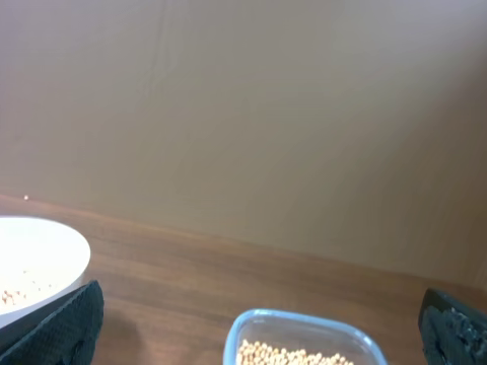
How far does the arm still need to advance before the fingertips are even with the bowl seen at (291,331)?
A. 0.111 metres
B. 0.578 metres
C. 0.193 metres
D. 0.334 metres
C. 0.193 metres

wrist view, fingers at the bowl seen at (291,331), up or down?
A. up
B. down
B. down

right shift needed to reach the bowl seen at (291,331)?
A. No
B. Yes
B. Yes

